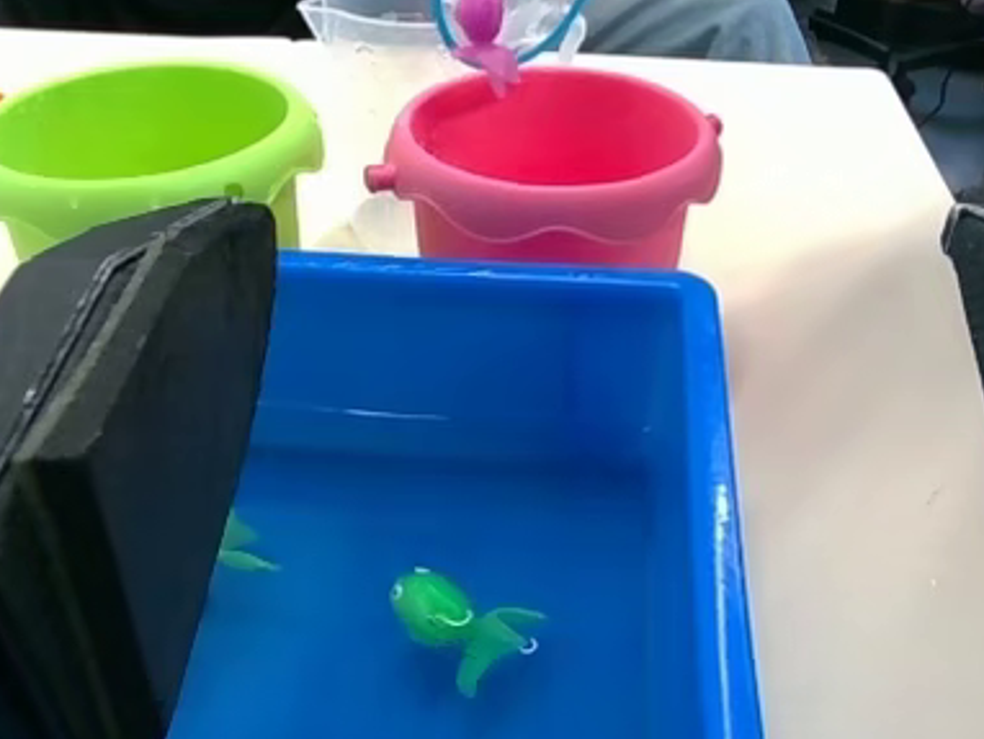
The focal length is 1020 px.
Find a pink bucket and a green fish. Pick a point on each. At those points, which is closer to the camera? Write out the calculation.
Pink bucket: pixel (586, 166), depth ≈ 41.4 cm
Green fish: pixel (436, 611), depth ≈ 25.1 cm
Depths: 25.1 < 41.4
Answer: green fish
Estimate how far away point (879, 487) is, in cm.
33.6
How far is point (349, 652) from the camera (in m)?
0.257
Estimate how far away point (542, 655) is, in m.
0.259
